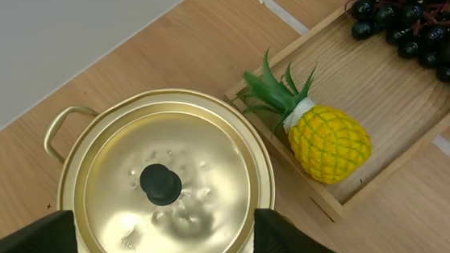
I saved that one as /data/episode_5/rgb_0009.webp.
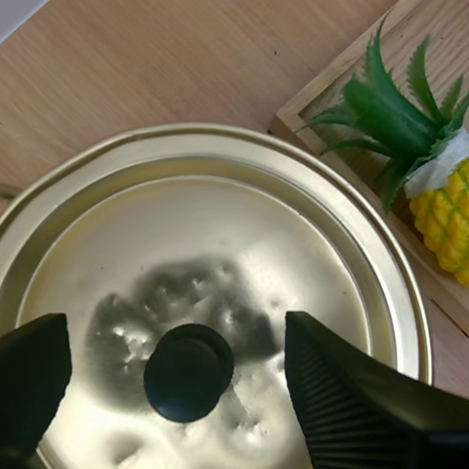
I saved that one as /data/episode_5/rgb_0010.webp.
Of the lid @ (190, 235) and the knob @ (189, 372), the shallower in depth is the knob.
